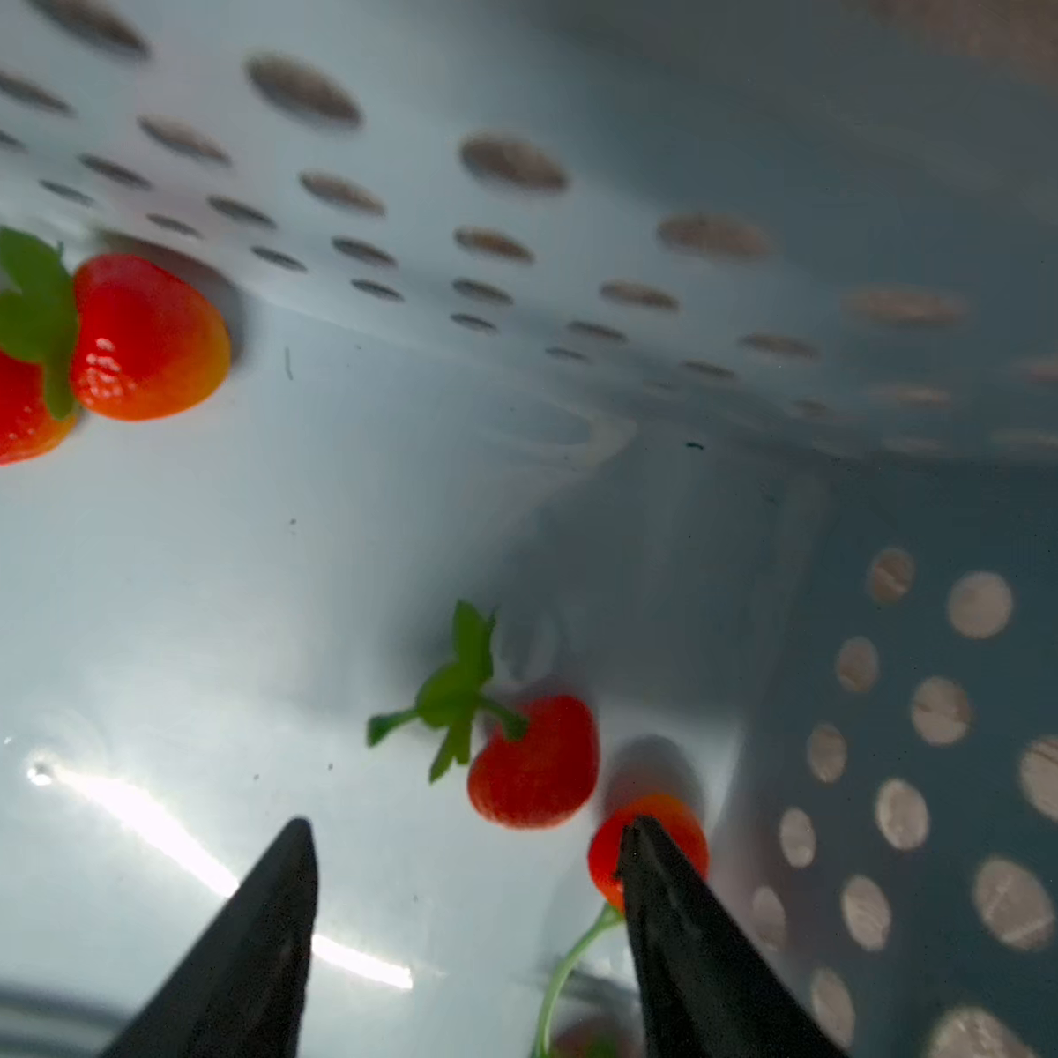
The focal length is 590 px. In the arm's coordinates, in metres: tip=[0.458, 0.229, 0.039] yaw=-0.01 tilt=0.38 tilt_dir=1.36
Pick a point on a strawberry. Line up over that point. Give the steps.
Strawberry: pixel (533, 777)
Going straight down, the gripper lands at: (475, 785)
Gap right in the picture: about 0.012 m
Gap up in the picture: about 0.002 m
Picture right, in the arm's axes = (cos(yaw), sin(yaw)) = (cos(-0.01), sin(-0.01)) = (1.000, -0.010)
Picture up, in the arm's axes = (-sin(yaw), cos(yaw)) = (0.010, 1.000)
Move = gap right * picture right + gap up * picture up = 0.012 * (1.000, -0.010) + 0.002 * (0.010, 1.000) = (0.012, 0.002) m
Target = tip + move = (0.458, 0.229) + (0.012, 0.002) = (0.470, 0.231) m
Length of the move = sqrt(0.012^2 + 0.002^2) = 0.012 m
Already lined up (within 0.02 m)? 0.012 < 0.02, so yes
